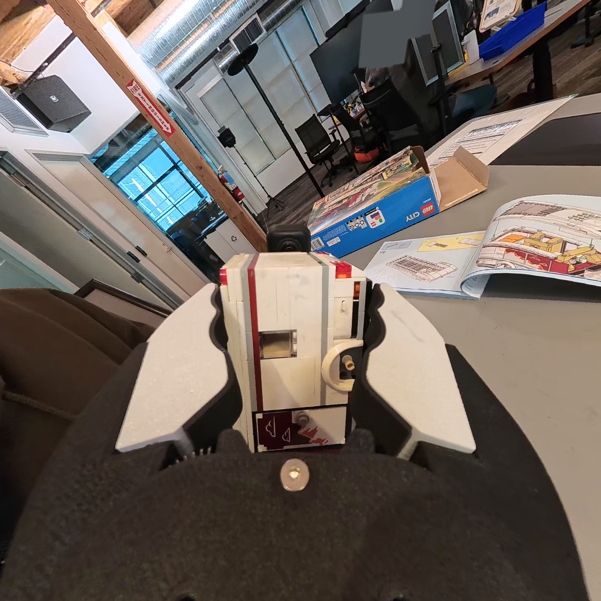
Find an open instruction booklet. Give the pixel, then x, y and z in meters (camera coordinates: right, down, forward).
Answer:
[487,257], at (0.206, -0.048, 0.277)

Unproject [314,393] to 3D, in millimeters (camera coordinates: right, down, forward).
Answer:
(7, 50, 137)

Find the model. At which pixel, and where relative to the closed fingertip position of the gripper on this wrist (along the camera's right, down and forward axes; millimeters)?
(292, 325), offset (-3, 21, -19)

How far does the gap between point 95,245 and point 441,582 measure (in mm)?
3496

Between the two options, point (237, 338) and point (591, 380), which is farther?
point (591, 380)

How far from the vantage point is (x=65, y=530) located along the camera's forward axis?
4.6 centimetres

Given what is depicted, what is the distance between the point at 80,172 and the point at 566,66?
218.17 inches

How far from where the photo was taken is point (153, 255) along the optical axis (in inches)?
135.34

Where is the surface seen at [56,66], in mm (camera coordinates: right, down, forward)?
(-2944, -2819, 3042)

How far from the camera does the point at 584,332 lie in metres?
0.22

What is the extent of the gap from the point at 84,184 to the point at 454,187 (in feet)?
13.62

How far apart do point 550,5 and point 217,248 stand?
656.1 centimetres

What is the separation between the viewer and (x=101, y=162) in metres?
3.94

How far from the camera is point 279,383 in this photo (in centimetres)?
13.2

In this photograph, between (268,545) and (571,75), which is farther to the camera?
(571,75)

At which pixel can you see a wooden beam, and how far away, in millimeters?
[152, 110], 2344 millimeters

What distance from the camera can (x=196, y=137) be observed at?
4952 millimetres

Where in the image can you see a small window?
(276, 344)

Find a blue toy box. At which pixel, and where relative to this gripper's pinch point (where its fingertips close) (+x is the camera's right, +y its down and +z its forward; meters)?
[374,201], offset (0.140, -0.178, 0.331)

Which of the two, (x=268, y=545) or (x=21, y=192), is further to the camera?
(x=21, y=192)

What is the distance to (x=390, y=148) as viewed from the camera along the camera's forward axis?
7.741ft

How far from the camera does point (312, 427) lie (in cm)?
14.3
